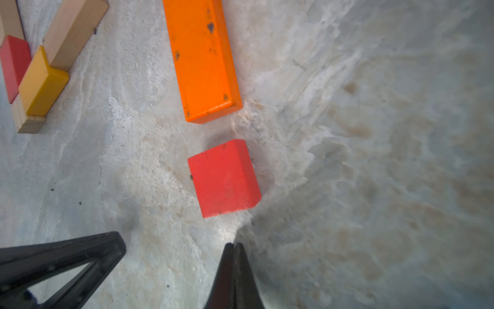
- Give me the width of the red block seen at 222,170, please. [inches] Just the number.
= 1.2
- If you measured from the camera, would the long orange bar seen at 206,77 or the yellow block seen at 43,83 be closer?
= long orange bar
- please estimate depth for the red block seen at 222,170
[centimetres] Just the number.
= 8.4
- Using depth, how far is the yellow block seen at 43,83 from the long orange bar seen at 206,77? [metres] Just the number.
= 0.172
